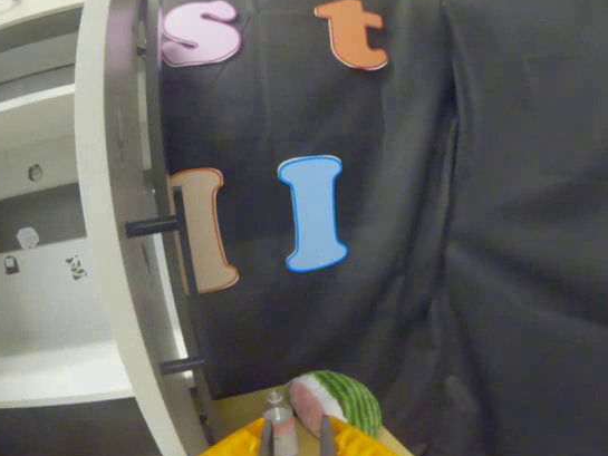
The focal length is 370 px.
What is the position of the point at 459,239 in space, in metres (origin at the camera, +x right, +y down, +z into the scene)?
(0.301, 0.017, 0.654)

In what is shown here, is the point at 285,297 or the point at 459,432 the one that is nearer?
the point at 285,297

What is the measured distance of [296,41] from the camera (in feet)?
1.83

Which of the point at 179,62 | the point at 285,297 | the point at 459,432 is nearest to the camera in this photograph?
the point at 179,62

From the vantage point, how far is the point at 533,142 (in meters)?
0.49

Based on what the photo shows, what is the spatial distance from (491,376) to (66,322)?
0.78 metres

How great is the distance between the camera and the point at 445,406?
766 millimetres

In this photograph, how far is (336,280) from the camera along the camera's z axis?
636 millimetres

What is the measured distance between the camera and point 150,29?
9.70 inches

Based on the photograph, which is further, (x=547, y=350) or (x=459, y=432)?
(x=459, y=432)

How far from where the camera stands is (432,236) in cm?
66.4

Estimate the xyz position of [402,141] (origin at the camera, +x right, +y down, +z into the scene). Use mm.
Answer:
(176, -181, 618)

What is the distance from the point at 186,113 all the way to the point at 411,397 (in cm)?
86.0

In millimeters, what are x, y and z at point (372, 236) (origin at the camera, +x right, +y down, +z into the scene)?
(121, 16, 633)

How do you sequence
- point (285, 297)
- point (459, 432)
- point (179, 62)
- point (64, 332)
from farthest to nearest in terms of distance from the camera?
point (459, 432) > point (285, 297) > point (179, 62) > point (64, 332)

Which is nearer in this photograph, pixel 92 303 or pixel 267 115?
pixel 92 303

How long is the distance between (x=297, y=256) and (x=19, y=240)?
44.5 centimetres

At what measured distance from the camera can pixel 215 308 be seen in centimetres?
58.3

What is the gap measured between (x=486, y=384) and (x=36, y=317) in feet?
2.78

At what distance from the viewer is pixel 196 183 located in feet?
1.76

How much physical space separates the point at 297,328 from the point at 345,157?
0.36 meters

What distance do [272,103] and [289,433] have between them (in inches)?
23.31

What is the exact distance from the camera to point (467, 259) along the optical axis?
63.6cm
